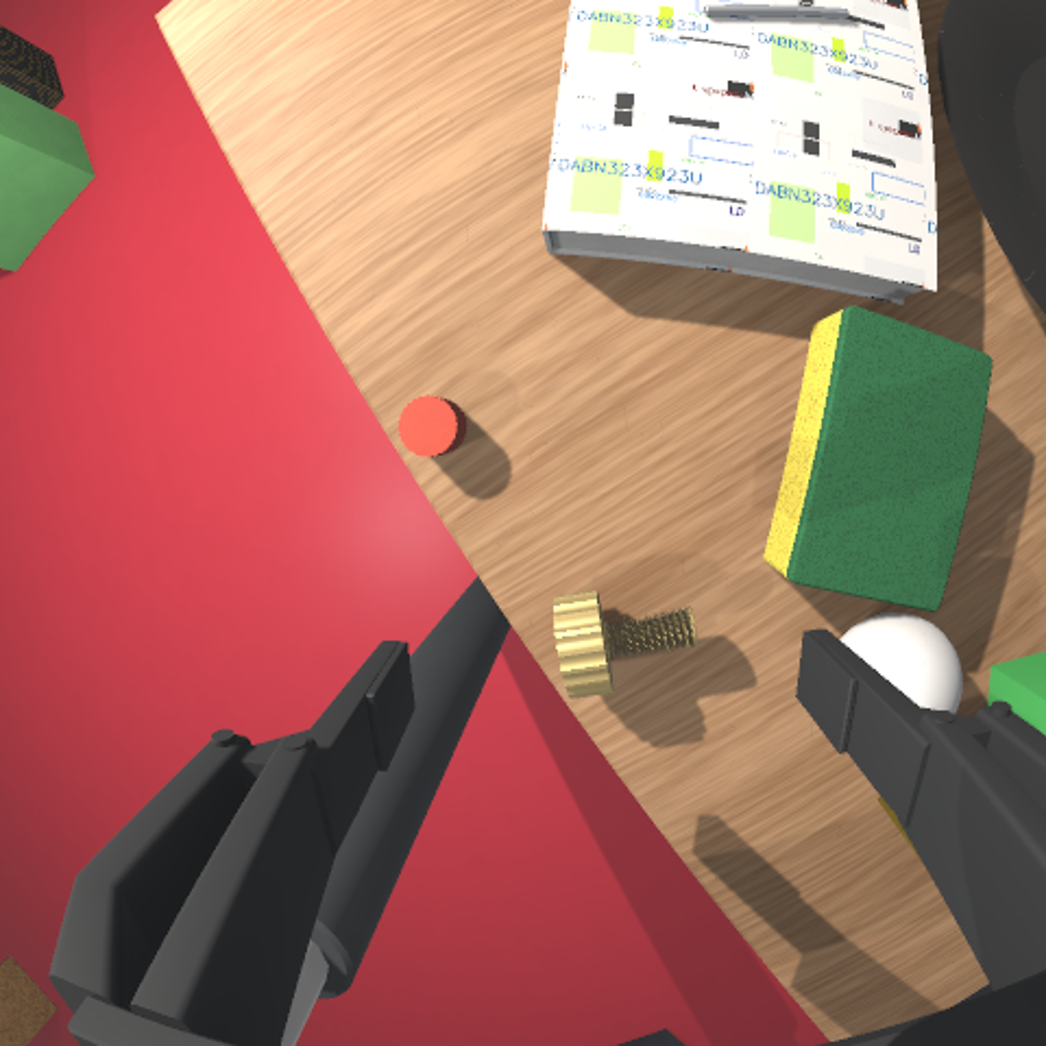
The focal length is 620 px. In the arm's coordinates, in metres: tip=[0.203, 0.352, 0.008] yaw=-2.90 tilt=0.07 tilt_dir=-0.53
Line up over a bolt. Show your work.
Bolt: pixel (589, 648)
Going straight down, the gripper lands at: (605, 592)
Error right in the image: about -0.006 m
Error up in the image: about -0.010 m
Image right, in the arm's axes = (cos(yaw), sin(yaw)) = (cos(-2.90), sin(-2.90)) = (-0.971, -0.239)
Image up, in the arm's axes = (-sin(yaw), cos(yaw)) = (0.239, -0.971)
Move = error right * image right + error up * image up = -0.006 * (-0.971, -0.239) + (-0.010) * (0.239, -0.971) = (0.003, 0.011) m
Goal = tip + move = (0.203, 0.352) + (0.003, 0.011) = (0.206, 0.363) m
Length of the move = sqrt(0.003^2 + 0.011^2) = 0.011 m
Lined up to begin with (within 0.02 m)? 0.011 < 0.02, so yes
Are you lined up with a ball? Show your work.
Ball: pixel (909, 657)
Going straight down, the gripper lands at: (605, 592)
Error right in the image: about 0.107 m
Error up in the image: about -0.015 m
Image right, in the arm's axes = (cos(yaw), sin(yaw)) = (cos(-2.90), sin(-2.90)) = (-0.971, -0.239)
Image up, in the arm's axes = (-sin(yaw), cos(yaw)) = (0.239, -0.971)
Move = error right * image right + error up * image up = 0.107 * (-0.971, -0.239) + (-0.015) * (0.239, -0.971) = (-0.107, -0.011) m
Goal = tip + move = (0.203, 0.352) + (-0.107, -0.011) = (0.096, 0.341) m
Length of the move = sqrt((-0.107)^2 + (-0.011)^2) = 0.108 m
Lined up (within 0.02 m)? 0.108 >= 0.02, so no
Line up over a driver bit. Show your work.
Driver bit: pixel (774, 11)
Going straight down, the gripper lands at: (605, 592)
Error right in the image: about 0.071 m
Error up in the image: about 0.230 m
Image right, in the arm's axes = (cos(yaw), sin(yaw)) = (cos(-2.90), sin(-2.90)) = (-0.971, -0.239)
Image up, in the arm's axes = (-sin(yaw), cos(yaw)) = (0.239, -0.971)
Move = error right * image right + error up * image up = 0.071 * (-0.971, -0.239) + 0.230 * (0.239, -0.971) = (-0.014, -0.240) m
Goal = tip + move = (0.203, 0.352) + (-0.014, -0.240) = (0.189, 0.112) m
Length of the move = sqrt((-0.014)^2 + (-0.240)^2) = 0.240 m
Lined up to begin with (within 0.02 m)? 0.240 >= 0.02, so no
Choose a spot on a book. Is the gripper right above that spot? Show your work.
Book: pixel (748, 142)
Going straight down, the gripper lands at: (605, 592)
Error right in the image: about 0.055 m
Error up in the image: about 0.168 m
Image right, in the arm's axes = (cos(yaw), sin(yaw)) = (cos(-2.90), sin(-2.90)) = (-0.971, -0.239)
Image up, in the arm's axes = (-sin(yaw), cos(yaw)) = (0.239, -0.971)
Move = error right * image right + error up * image up = 0.055 * (-0.971, -0.239) + 0.168 * (0.239, -0.971) = (-0.013, -0.176) m
Goal = tip + move = (0.203, 0.352) + (-0.013, -0.176) = (0.190, 0.176) m
Length of the move = sqrt((-0.013)^2 + (-0.176)^2) = 0.176 m
Lined up (within 0.02 m)? 0.176 >= 0.02, so no
